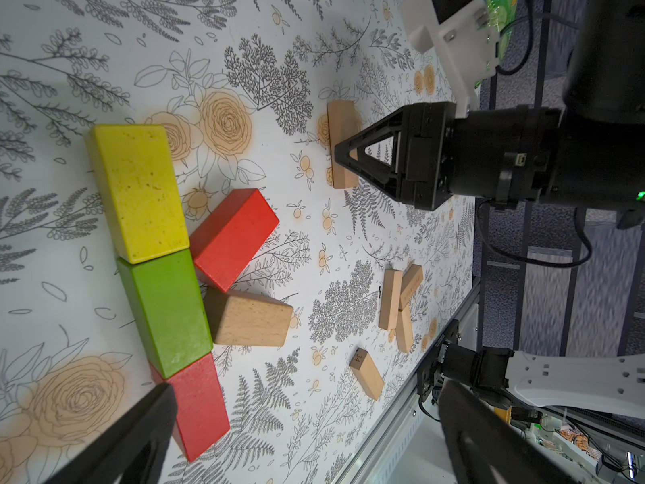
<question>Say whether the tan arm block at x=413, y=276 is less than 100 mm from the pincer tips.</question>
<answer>No.</answer>
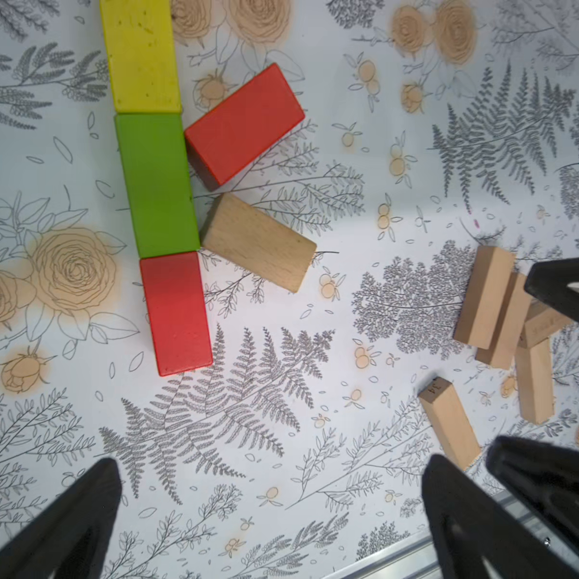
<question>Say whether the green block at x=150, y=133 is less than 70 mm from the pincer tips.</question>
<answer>No.</answer>
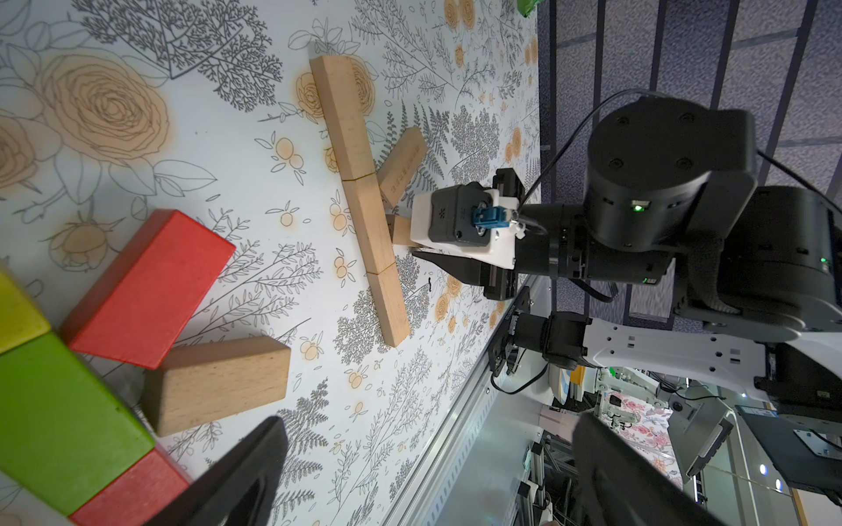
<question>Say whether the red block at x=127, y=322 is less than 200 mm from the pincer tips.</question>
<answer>Yes.</answer>
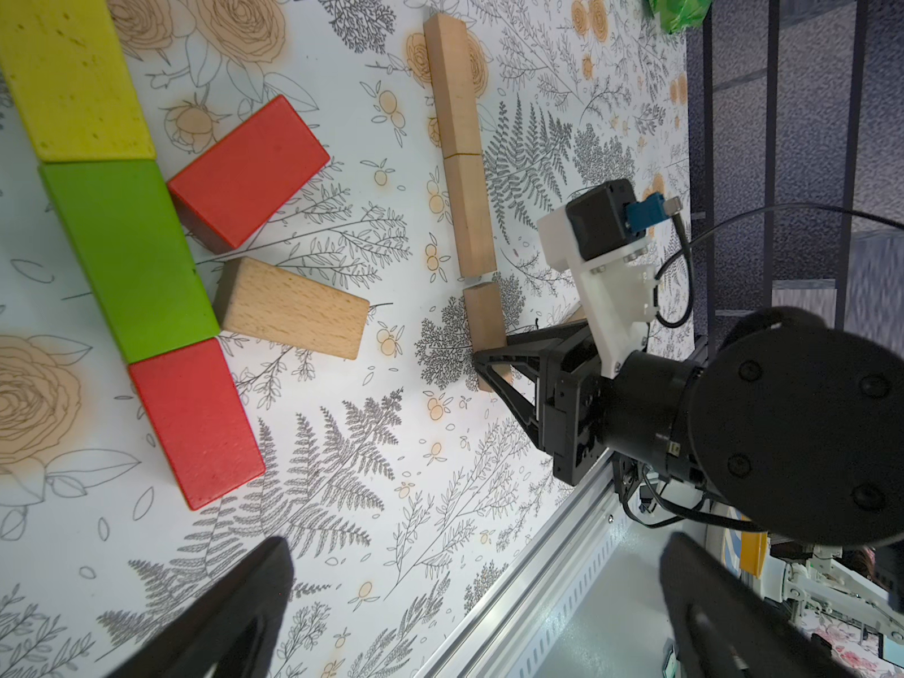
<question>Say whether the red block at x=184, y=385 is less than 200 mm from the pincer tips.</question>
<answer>Yes.</answer>
